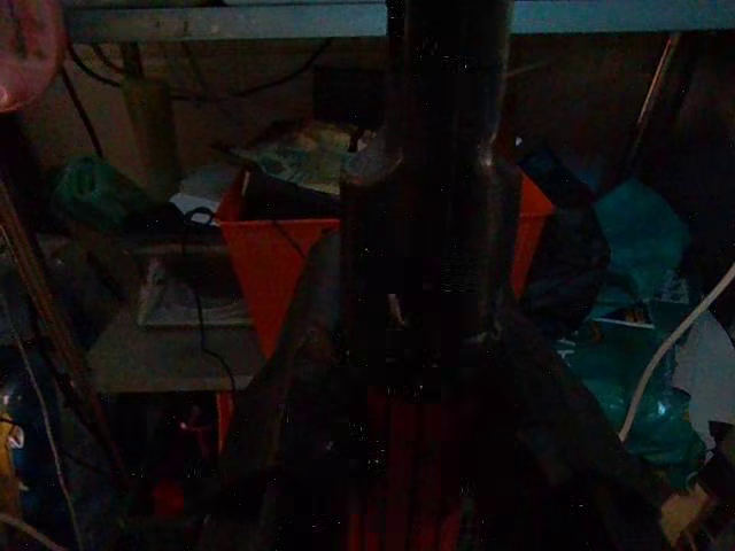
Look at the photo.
Operator: Work out how far pixel 304,202 is from the camera's viewpoint. In inches, please.
Robot: 17.8 in
Operator: Work out how far pixel 324,118 is from the camera's viewpoint. In inches, please.
Robot: 23.9 in
Operator: Work out how far pixel 149,315 is from the camera's viewpoint. In inches, please.
Robot: 25.2 in
Operator: Work out how far pixel 59,320 is from the camera's viewpoint. In inches, please.
Robot: 19.6 in
Operator: Work out how far pixel 579,261 is from the camera's viewpoint. In inches, please.
Robot: 19.3 in
Operator: Work out how far pixel 131,321 is from the camera's viewpoint. In inches, please.
Robot: 25.7 in
